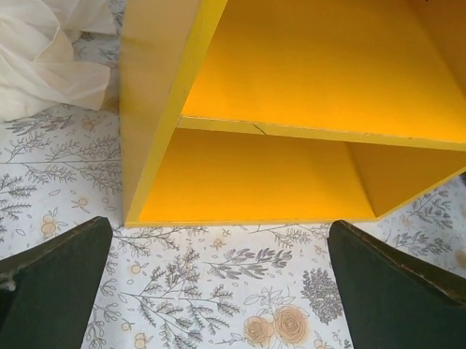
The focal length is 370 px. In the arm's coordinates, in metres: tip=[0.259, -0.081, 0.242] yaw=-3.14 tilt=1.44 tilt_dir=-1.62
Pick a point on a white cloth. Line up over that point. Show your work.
White cloth: pixel (4, 12)
Spot straight below the gripper: (132, 326)
Gap right in the image ≈ -0.183 m
Gap up in the image ≈ 0.288 m
Image right, in the arm's axes = (cos(yaw), sin(yaw)) = (cos(-3.14), sin(-3.14)) = (-1.000, -0.002)
Image up, in the arm's axes = (-sin(yaw), cos(yaw)) = (0.002, -1.000)
Move = gap right * image right + gap up * image up = -0.183 * (-1.000, -0.002) + 0.288 * (0.002, -1.000) = (0.184, -0.288) m
Target = tip + move = (0.259, -0.081) + (0.184, -0.288) = (0.443, -0.369) m
Length of the move = sqrt(0.184^2 + (-0.288)^2) = 0.342 m
Already lined up (within 0.02 m)? 0.342 >= 0.02, so no
